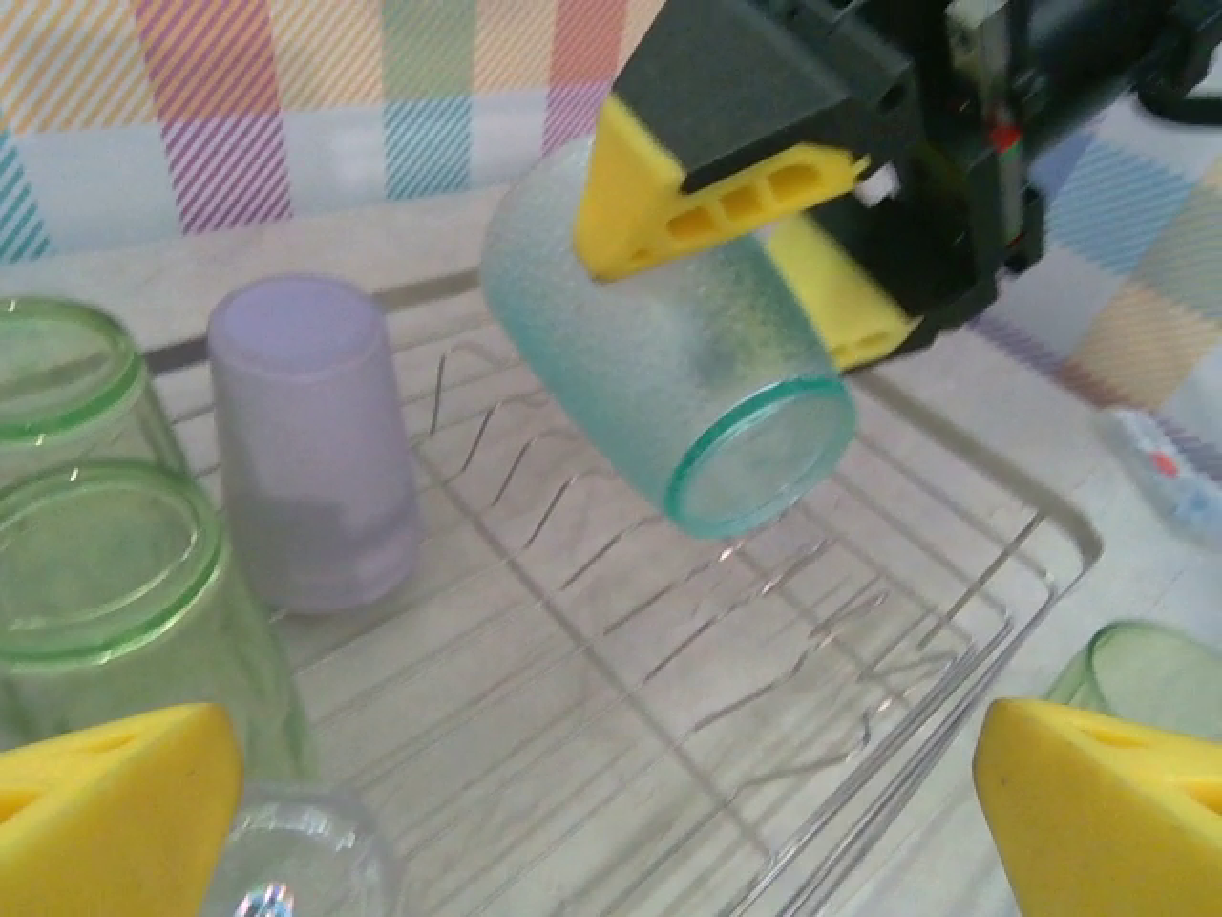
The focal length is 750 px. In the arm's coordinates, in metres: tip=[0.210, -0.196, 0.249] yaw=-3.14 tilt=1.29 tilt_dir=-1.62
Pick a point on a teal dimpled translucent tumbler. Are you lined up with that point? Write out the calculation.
Teal dimpled translucent tumbler: at (659, 363)
Going straight down, the gripper lands: below the image
Gap right in the image: about 0.015 m
Gap up in the image: about 0.101 m
Image right, in the arm's axes = (cos(yaw), sin(yaw)) = (cos(-3.14), sin(-3.14)) = (-1.000, -0.002)
Image up, in the arm's axes = (-sin(yaw), cos(yaw)) = (0.002, -1.000)
Move = gap right * image right + gap up * image up = 0.015 * (-1.000, -0.002) + 0.101 * (0.002, -1.000) = (-0.015, -0.101) m
Target = tip + move = (0.210, -0.196) + (-0.015, -0.101) = (0.195, -0.297) m
Distance to move = sqrt((-0.015)^2 + (-0.101)^2) = 0.102 m
Lined up (within 0.02 m)? 0.102 >= 0.02, so no
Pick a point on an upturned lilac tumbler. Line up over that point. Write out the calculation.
Upturned lilac tumbler: at (316, 440)
Going straight down, the gripper lands: below the image
Gap right in the image: about -0.085 m
Gap up in the image: about 0.156 m
Image right, in the arm's axes = (cos(yaw), sin(yaw)) = (cos(-3.14), sin(-3.14)) = (-1.000, -0.002)
Image up, in the arm's axes = (-sin(yaw), cos(yaw)) = (0.002, -1.000)
Move = gap right * image right + gap up * image up = -0.085 * (-1.000, -0.002) + 0.156 * (0.002, -1.000) = (0.085, -0.156) m
Target = tip + move = (0.210, -0.196) + (0.085, -0.156) = (0.295, -0.352) m
Distance to move = sqrt(0.085^2 + (-0.156)^2) = 0.178 m
Lined up to begin with (within 0.02 m)? 0.178 >= 0.02, so no
